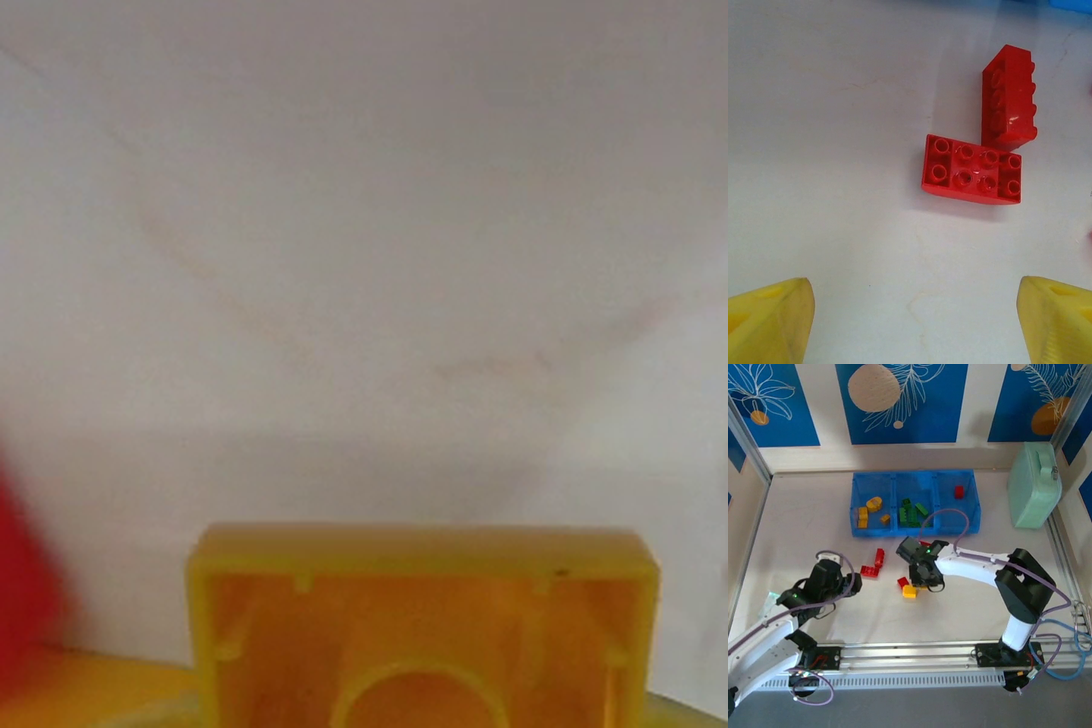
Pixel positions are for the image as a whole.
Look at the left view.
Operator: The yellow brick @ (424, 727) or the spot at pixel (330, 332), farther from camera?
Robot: Looks like the spot at pixel (330, 332).
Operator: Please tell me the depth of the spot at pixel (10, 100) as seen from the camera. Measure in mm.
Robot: I'd say 111 millimetres.
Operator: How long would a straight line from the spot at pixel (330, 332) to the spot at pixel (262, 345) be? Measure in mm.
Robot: 8 millimetres or so.
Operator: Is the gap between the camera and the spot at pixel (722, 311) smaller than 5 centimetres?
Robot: No
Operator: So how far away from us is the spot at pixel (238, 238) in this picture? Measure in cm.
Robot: About 11.1 centimetres from the camera.
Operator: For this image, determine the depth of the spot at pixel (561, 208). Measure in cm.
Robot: About 10.7 centimetres.
